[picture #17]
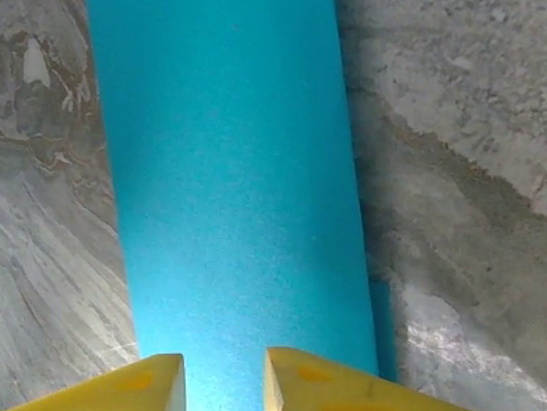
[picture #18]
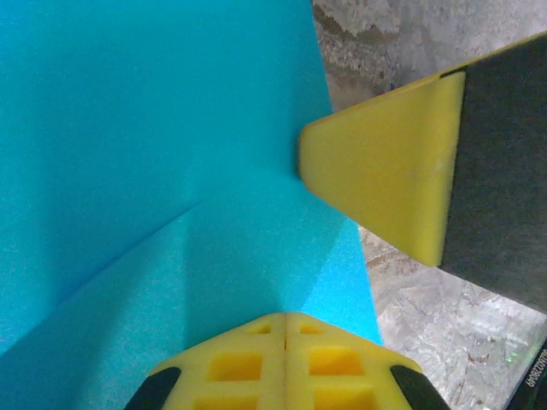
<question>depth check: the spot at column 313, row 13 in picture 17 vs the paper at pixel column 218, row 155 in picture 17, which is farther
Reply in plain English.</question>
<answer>That's the paper at pixel column 218, row 155 in picture 17.</answer>
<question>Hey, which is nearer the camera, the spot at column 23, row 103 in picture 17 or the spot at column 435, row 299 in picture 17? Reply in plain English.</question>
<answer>Going with the spot at column 435, row 299 in picture 17.</answer>
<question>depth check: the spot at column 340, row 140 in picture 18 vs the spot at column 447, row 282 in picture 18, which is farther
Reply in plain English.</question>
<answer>The spot at column 447, row 282 in picture 18 is further away.</answer>
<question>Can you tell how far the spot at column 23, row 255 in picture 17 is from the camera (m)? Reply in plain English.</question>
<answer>It's roughly 0.237 metres from the lens.</answer>
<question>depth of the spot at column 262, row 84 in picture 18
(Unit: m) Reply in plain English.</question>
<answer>About 0.078 metres.</answer>
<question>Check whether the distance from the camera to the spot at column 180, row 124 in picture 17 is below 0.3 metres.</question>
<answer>yes</answer>
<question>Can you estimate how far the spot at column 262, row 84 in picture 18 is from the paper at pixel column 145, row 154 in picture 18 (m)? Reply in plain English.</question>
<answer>About 0.032 metres, straight-line.</answer>
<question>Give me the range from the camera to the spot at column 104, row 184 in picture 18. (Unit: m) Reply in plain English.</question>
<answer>Looks like 0.060 metres.</answer>
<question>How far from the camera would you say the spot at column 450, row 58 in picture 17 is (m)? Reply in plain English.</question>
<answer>The spot at column 450, row 58 in picture 17 sits about 0.096 metres away.</answer>
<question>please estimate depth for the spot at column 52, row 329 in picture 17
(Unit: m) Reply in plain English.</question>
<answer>Its depth is about 0.231 metres.</answer>
